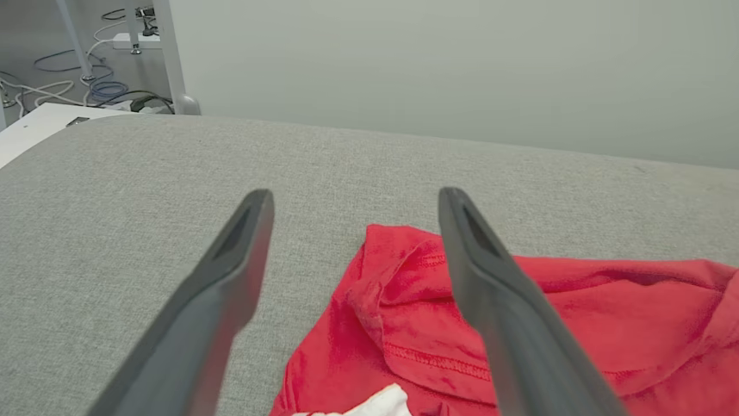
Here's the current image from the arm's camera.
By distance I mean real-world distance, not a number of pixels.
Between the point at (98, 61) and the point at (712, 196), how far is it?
About 1676 millimeters
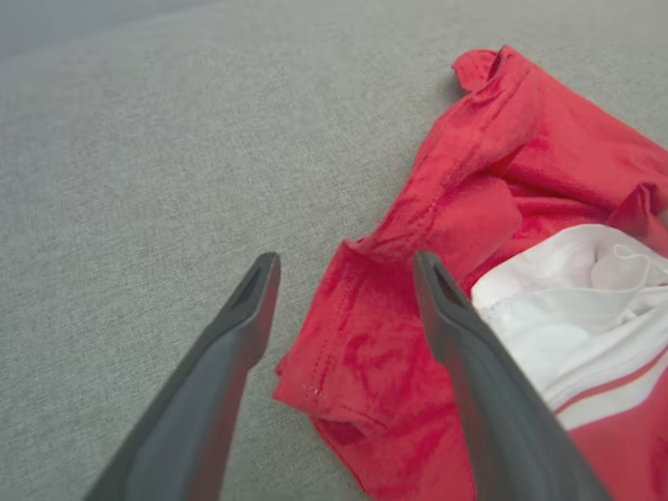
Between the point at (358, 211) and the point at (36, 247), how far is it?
About 174 millimeters
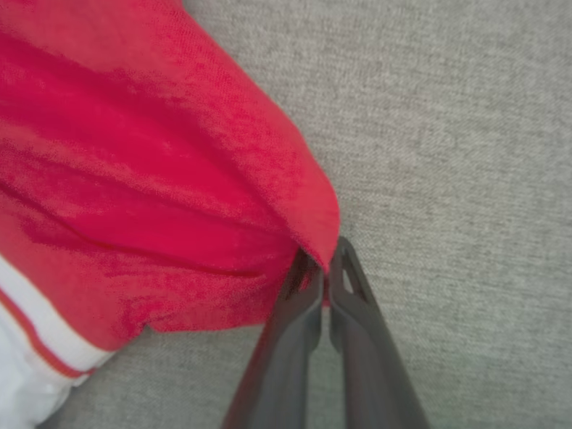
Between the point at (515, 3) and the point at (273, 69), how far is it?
About 75 millimeters
